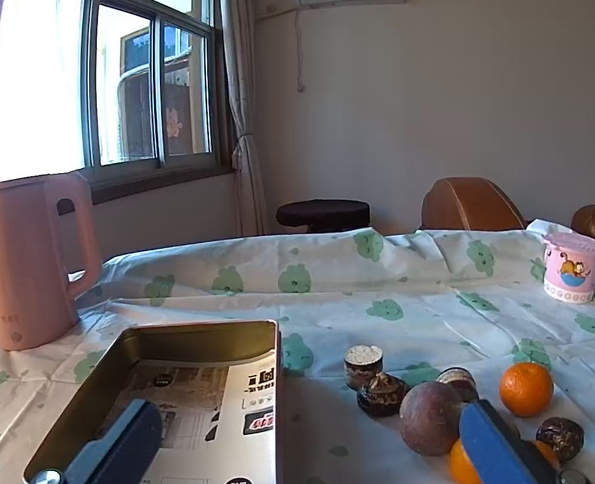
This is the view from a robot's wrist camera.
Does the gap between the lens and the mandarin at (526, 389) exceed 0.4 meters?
no

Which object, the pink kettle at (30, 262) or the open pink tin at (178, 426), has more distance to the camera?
pink kettle

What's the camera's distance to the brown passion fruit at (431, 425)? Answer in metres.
0.185

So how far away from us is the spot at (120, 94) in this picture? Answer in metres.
1.554

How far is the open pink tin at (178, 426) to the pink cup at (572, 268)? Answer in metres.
0.509

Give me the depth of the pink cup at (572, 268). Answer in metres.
0.393

